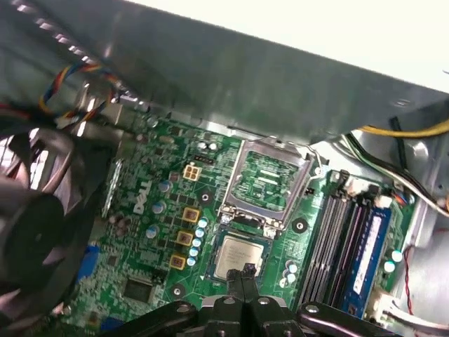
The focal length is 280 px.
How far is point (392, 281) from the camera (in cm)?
21.1
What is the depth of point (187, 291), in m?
0.212
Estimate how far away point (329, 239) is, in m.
0.205
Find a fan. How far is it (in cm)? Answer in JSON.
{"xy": [45, 220], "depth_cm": 11.9}
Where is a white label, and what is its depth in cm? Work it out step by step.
Pixel: (372, 239)
Edges: (356, 292), (377, 217)
Size in pixels = sqrt((377 - 356)^2 + (292 - 217)^2) = 78 px
Physical size: about 5.3 cm
Distance from the camera = focal length * physical size / size in pixels = 280 * 5.3 / 78 = 19.0 cm
